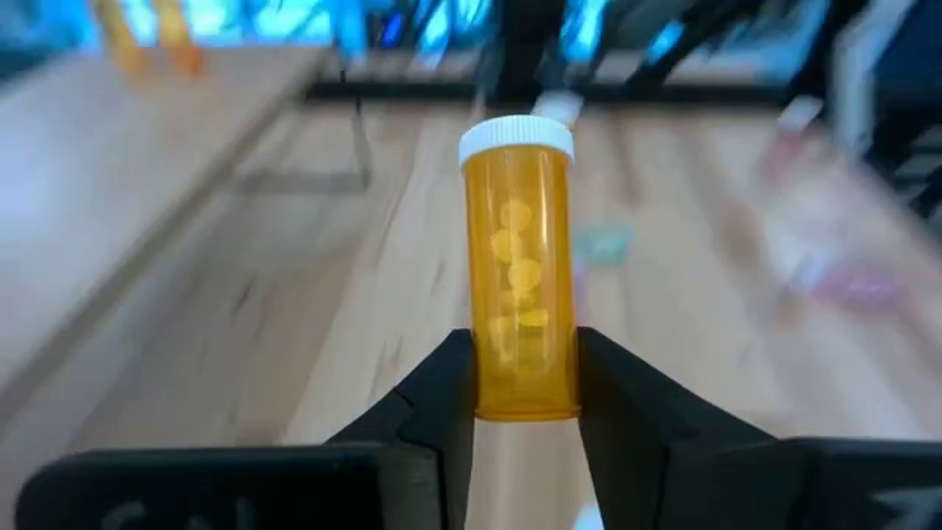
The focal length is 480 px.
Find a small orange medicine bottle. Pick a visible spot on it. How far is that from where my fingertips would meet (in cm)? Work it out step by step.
Where the fingertips would meet: pixel (520, 352), depth: about 11.0 cm
Small orange medicine bottle: pixel (515, 149), depth: about 9.7 cm
Ahead = object depth - fingertip depth = 9.7 - 11.0 = -1.3 cm
Right of the fingertips: about -0.2 cm
Down from the fingertips: about -4.3 cm
Distance = sqrt(ahead^2 + right^2 + down^2) = sqrt((-1.3)^2 + (-0.2)^2 + (-4.3)^2) = 4.5 cm
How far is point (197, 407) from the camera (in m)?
0.30
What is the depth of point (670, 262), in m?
0.40
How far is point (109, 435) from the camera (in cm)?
28.9
